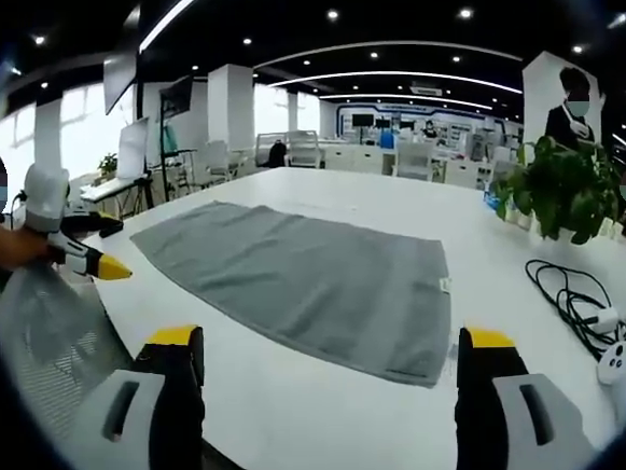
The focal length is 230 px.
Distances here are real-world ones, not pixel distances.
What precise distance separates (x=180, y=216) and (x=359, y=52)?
5.38 m

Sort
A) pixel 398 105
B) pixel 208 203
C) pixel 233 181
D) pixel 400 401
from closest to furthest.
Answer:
1. pixel 400 401
2. pixel 208 203
3. pixel 233 181
4. pixel 398 105

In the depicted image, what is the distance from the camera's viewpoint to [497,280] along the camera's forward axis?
0.30m

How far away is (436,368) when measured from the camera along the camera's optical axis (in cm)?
18.4

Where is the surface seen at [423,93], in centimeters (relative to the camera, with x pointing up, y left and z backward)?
(406.3, -313.4, -501.5)

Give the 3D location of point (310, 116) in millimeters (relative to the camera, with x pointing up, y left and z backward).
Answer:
(3712, 102, -6491)

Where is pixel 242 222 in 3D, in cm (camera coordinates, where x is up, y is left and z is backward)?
(3.1, 18.1, -57.0)

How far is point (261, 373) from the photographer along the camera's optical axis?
19.8cm

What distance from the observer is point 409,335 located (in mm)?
233

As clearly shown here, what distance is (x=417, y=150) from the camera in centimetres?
247.5

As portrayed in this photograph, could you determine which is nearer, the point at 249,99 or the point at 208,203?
the point at 208,203

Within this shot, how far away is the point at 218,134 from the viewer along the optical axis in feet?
14.57

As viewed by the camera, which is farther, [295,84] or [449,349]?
[295,84]

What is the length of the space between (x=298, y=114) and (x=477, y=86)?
5345 mm

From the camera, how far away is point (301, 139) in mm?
3257

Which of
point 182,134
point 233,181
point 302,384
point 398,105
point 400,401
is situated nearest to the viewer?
point 400,401

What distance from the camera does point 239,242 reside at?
0.47 meters

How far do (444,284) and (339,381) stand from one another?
0.759 ft

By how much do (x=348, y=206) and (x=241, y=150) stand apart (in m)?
3.87

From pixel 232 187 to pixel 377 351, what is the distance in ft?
3.10

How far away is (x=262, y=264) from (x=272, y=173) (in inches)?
38.23

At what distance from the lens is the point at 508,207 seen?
1.554 feet

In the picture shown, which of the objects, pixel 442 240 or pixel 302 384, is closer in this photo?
pixel 302 384
